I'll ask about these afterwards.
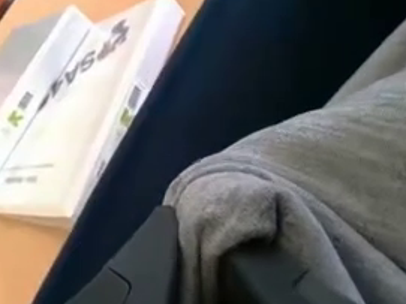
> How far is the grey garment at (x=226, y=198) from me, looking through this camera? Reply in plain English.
Judging by eye, the grey garment at (x=226, y=198) is 3.6 inches from the camera.
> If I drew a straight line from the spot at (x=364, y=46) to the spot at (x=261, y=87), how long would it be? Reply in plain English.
Measured in 3D, the distance from the spot at (x=364, y=46) to the spot at (x=261, y=87) is 2.8 inches.
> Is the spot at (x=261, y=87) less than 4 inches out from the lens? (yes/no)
No
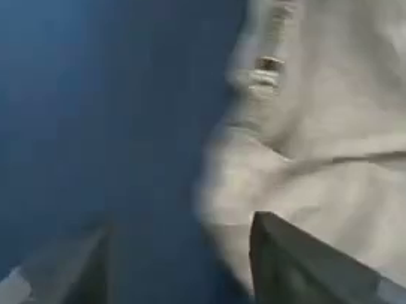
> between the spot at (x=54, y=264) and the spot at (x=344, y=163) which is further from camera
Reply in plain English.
Of the spot at (x=54, y=264) and the spot at (x=344, y=163), the one sitting further away is the spot at (x=344, y=163).
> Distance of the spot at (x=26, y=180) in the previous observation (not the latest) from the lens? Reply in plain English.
The distance from the camera to the spot at (x=26, y=180) in the previous observation (not the latest) is 21.9 inches.
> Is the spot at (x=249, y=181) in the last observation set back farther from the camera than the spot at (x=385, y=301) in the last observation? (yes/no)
Yes
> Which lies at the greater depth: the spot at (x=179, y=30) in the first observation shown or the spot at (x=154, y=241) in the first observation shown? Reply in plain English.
From the camera's viewpoint, the farther of the spot at (x=179, y=30) in the first observation shown and the spot at (x=154, y=241) in the first observation shown is the spot at (x=179, y=30) in the first observation shown.
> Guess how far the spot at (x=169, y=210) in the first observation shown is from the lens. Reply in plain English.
The photo places the spot at (x=169, y=210) in the first observation shown at a depth of 4.1 inches.
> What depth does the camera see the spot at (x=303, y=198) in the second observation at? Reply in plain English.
The camera is separated from the spot at (x=303, y=198) in the second observation by 9.6 inches.
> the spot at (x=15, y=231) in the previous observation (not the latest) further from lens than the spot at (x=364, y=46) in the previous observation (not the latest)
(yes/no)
Yes
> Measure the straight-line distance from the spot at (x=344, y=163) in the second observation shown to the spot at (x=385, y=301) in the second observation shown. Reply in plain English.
The spot at (x=385, y=301) in the second observation shown lies at a distance from the spot at (x=344, y=163) in the second observation shown of about 7.0 inches.
